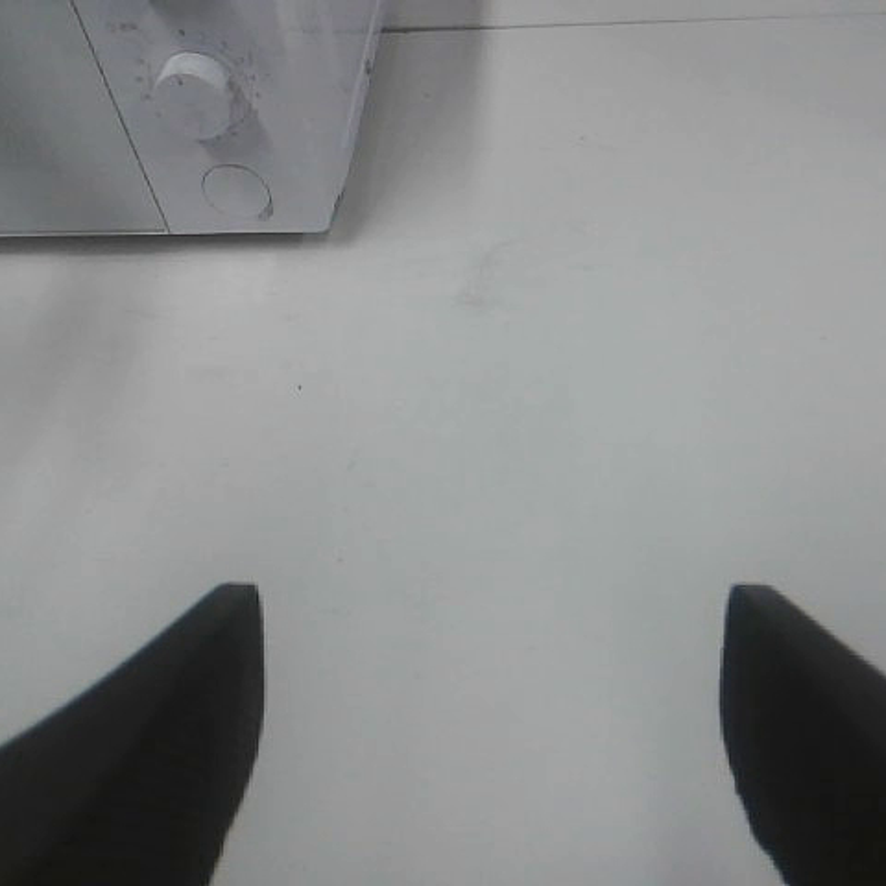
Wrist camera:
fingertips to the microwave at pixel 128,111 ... Left by 6.9 inches, up by 1.8 inches, forward by 15.3 inches
